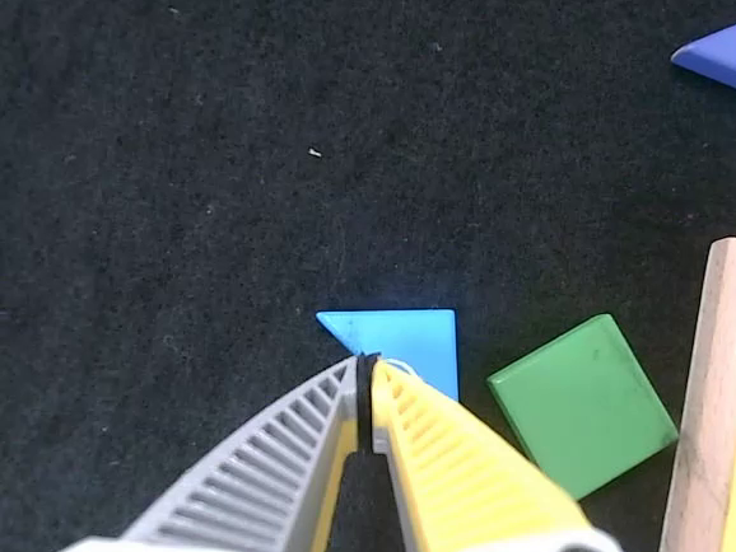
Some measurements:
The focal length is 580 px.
Q: In the camera image, the green square located at <587, 415> is present on which side of the blue triangle located at <414, 337>: left or right?
A: right
Q: After flipping this image so top swaps with bottom, is the green square located at <587, 415> on the right or left?
A: right
